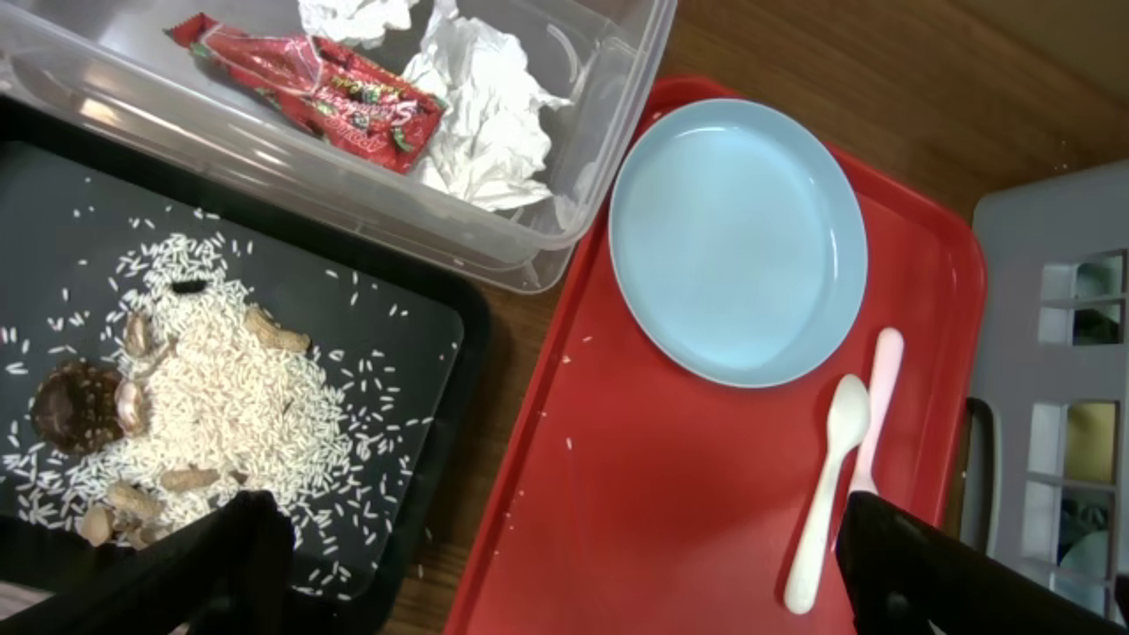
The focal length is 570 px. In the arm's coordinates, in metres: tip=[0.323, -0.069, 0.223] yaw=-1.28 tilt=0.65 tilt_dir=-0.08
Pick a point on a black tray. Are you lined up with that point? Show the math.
Black tray: pixel (83, 170)
Where the gripper would land if lowered straight down: (451, 438)
Offset right in the image ≈ -0.186 m
Offset up in the image ≈ 0.131 m
Image right, in the arm's axes = (cos(yaw), sin(yaw)) = (cos(-1.28), sin(-1.28)) = (0.287, -0.958)
Image up, in the arm's axes = (-sin(yaw), cos(yaw)) = (0.958, 0.287)
Move = offset right × image right + offset up × image up = -0.186 × (0.287, -0.958) + 0.131 × (0.958, 0.287) = (0.072, 0.216) m
Target = tip + move = (0.323, -0.069) + (0.072, 0.216) = (0.395, 0.147) m
Distance to move = √(0.072² + 0.216²) = 0.228 m
Lined up (within 0.02 m)? 0.228 ≥ 0.02, so no
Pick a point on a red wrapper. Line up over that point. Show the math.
Red wrapper: pixel (350, 103)
Where the gripper would land if lowered straight down: (451, 438)
Offset right in the image ≈ -0.061 m
Offset up in the image ≈ 0.175 m
Image right, in the arm's axes = (cos(yaw), sin(yaw)) = (cos(-1.28), sin(-1.28)) = (0.287, -0.958)
Image up, in the arm's axes = (-sin(yaw), cos(yaw)) = (0.958, 0.287)
Move = offset right × image right + offset up × image up = -0.061 × (0.287, -0.958) + 0.175 × (0.958, 0.287) = (0.150, 0.109) m
Target = tip + move = (0.323, -0.069) + (0.150, 0.109) = (0.473, 0.040) m
Distance to move = √(0.150² + 0.109²) = 0.185 m
Lined up to begin with (within 0.02 m)? 0.185 ≥ 0.02, so no
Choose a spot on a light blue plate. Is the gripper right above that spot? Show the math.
Light blue plate: pixel (738, 235)
Where the gripper would land if lowered straight down: (451, 438)
Offset right in the image ≈ 0.182 m
Offset up in the image ≈ 0.131 m
Image right, in the arm's axes = (cos(yaw), sin(yaw)) = (cos(-1.28), sin(-1.28)) = (0.287, -0.958)
Image up, in the arm's axes = (-sin(yaw), cos(yaw)) = (0.958, 0.287)
Move = offset right × image right + offset up × image up = 0.182 × (0.287, -0.958) + 0.131 × (0.958, 0.287) = (0.178, -0.137) m
Target = tip + move = (0.323, -0.069) + (0.178, -0.137) = (0.501, -0.206) m
Distance to move = √(0.178² + (-0.137)²) = 0.225 m
Lined up (within 0.02 m)? 0.225 ≥ 0.02, so no
